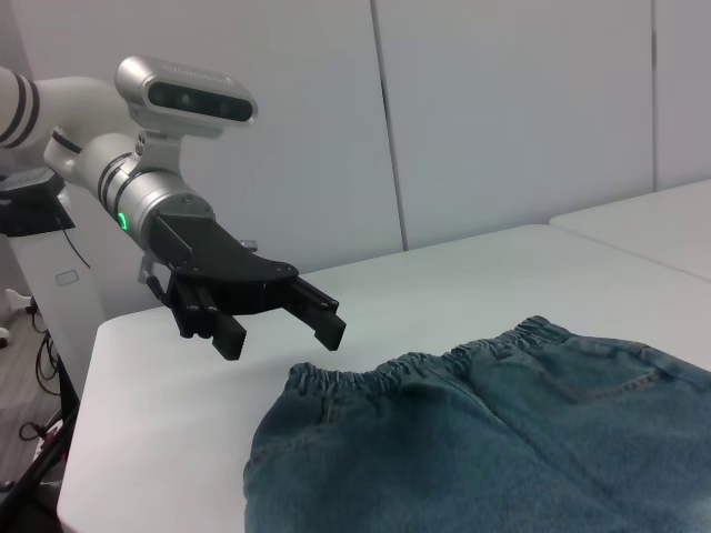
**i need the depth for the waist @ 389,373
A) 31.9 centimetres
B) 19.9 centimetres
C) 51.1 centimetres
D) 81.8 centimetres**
C

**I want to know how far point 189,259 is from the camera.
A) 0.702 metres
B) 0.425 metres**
B

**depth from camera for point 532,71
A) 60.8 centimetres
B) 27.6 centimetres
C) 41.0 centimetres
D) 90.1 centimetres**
D

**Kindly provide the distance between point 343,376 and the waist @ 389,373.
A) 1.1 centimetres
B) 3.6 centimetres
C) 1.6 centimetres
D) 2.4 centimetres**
B

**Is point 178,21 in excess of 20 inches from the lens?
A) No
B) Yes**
B

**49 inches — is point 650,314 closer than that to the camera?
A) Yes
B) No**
A

